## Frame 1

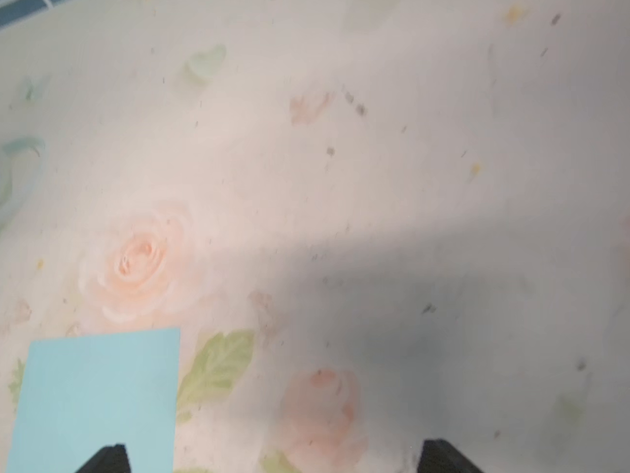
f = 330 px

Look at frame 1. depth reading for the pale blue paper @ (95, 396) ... 180 mm
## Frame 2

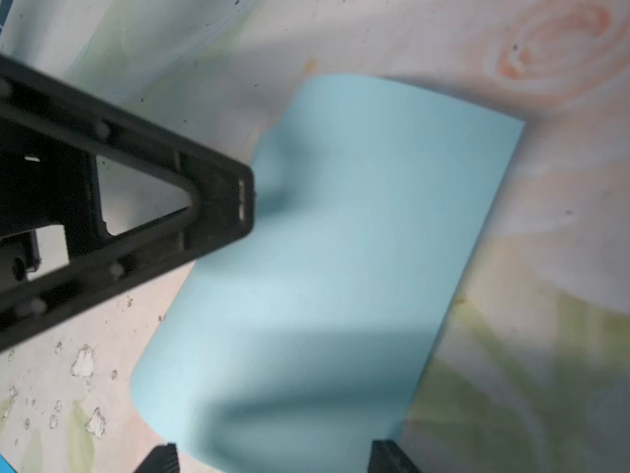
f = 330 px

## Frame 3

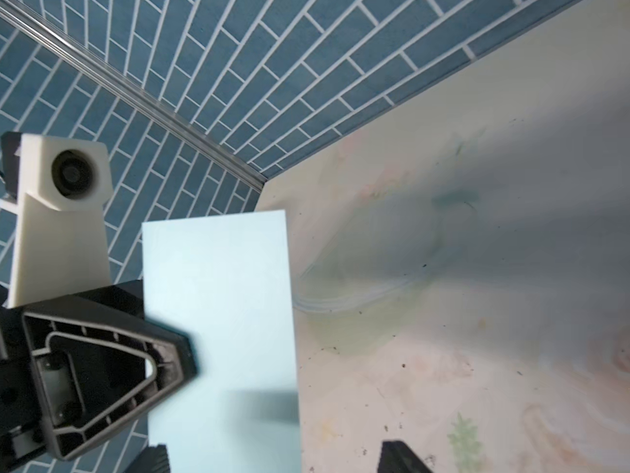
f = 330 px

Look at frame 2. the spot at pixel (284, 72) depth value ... 163 mm
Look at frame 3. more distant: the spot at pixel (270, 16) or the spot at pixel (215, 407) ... the spot at pixel (270, 16)
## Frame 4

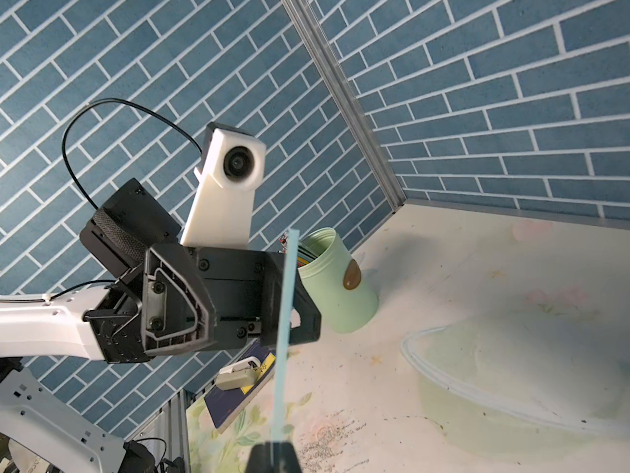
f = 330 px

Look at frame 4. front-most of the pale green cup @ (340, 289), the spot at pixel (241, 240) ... the spot at pixel (241, 240)
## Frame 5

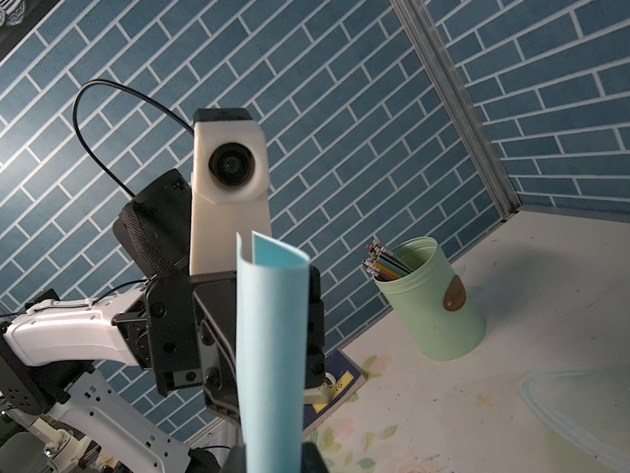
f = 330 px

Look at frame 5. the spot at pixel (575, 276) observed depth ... 537 mm
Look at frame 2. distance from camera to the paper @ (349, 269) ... 115 mm
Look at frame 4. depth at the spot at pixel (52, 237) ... 587 mm
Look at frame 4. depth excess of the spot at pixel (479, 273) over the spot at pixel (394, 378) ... 77 mm
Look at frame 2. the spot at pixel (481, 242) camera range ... 107 mm
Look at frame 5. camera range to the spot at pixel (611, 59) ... 496 mm
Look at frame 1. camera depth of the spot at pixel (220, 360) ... 179 mm
